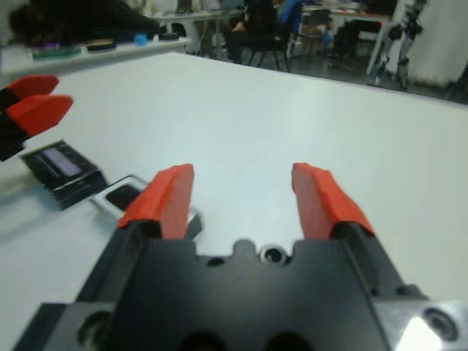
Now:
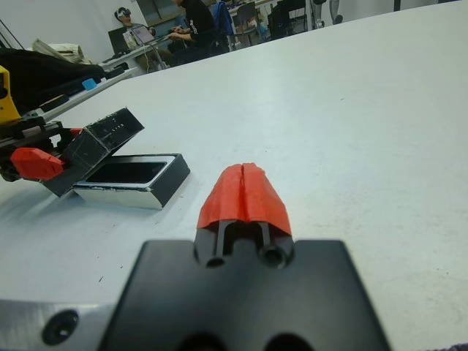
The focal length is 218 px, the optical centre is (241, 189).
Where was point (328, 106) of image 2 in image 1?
hidden
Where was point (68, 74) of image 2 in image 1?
[124, 21]
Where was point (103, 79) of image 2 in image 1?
[156, 37]
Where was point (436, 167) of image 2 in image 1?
out of view
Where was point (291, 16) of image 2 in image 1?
[360, 36]
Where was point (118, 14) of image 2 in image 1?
out of view
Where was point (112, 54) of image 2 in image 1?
[175, 8]
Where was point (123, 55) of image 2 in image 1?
[184, 14]
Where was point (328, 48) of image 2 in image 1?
[381, 123]
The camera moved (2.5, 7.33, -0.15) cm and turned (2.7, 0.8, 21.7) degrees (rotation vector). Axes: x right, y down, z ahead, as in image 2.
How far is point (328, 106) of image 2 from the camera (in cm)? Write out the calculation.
Same point in image 1: hidden, so can't triangulate
Depth by eye ≈ 22.4 cm
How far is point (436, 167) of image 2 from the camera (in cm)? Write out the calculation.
Same point in image 1: out of view, so can't triangulate
Depth by eye ≈ 12.9 cm
